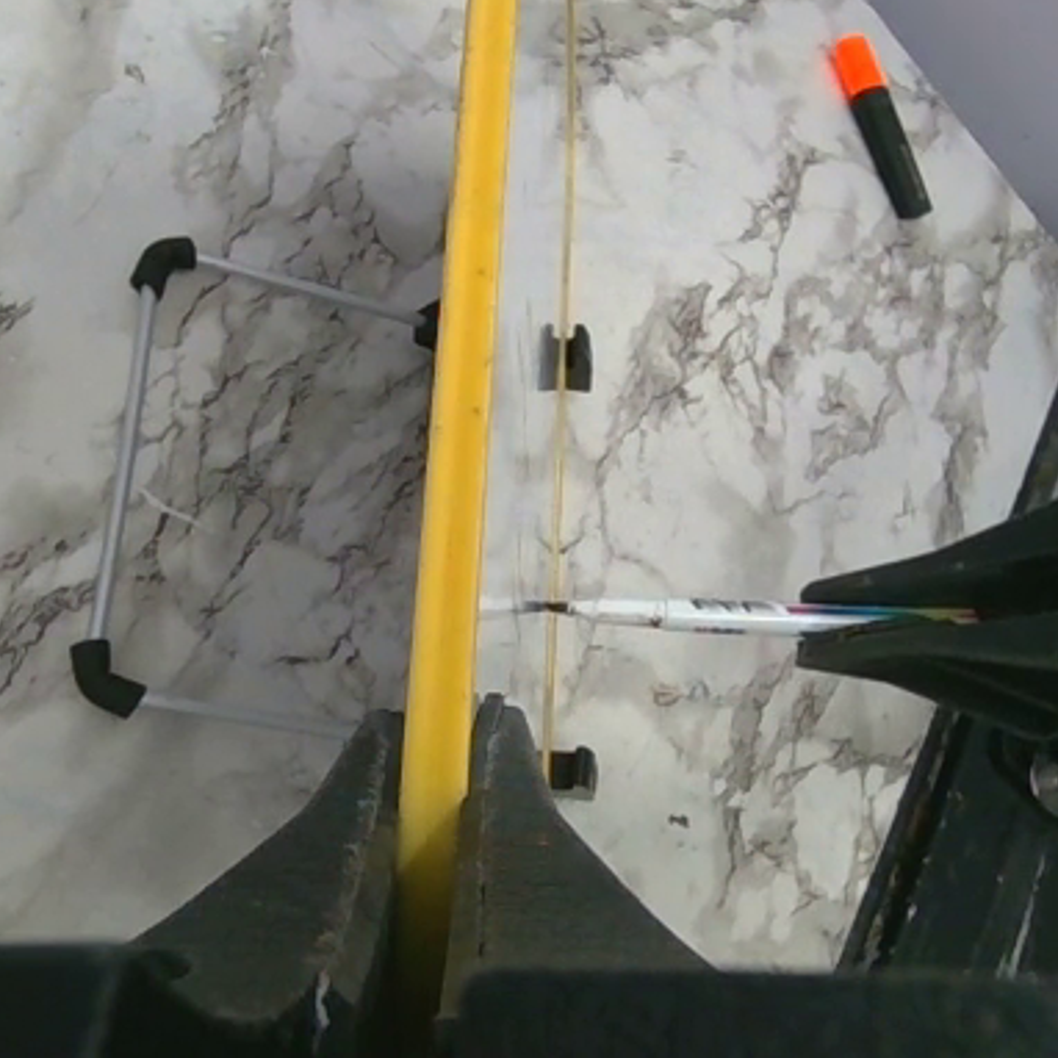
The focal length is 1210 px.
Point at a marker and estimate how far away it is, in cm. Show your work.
Location: (857, 65)
Edges: (845, 37), (913, 216)
Apparent size = √((913 − 845)² + (216 − 37)²) = 191 px
Actual size ≈ 10.8 cm
Depth = focal length × actual size ÷ apparent size = 1210 × 10.8 ÷ 191 = 68.4 cm
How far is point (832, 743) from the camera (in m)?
0.51
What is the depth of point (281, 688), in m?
0.38
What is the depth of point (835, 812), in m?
0.49
